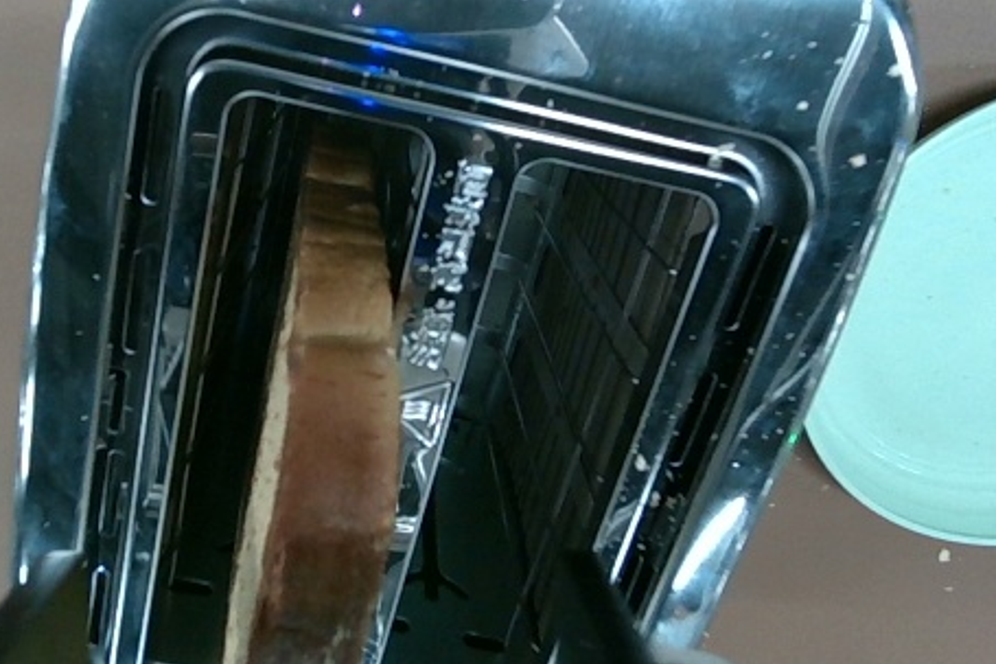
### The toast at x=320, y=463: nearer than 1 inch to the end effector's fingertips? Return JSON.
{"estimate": false}

